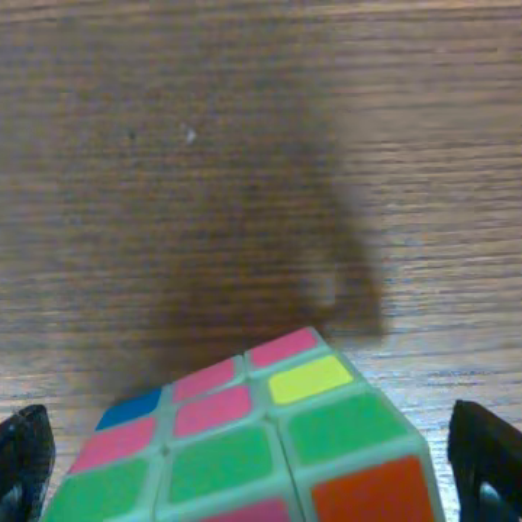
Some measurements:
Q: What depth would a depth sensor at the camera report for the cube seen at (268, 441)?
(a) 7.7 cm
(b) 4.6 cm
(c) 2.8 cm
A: a
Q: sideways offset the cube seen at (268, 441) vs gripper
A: Right: 0.5 cm
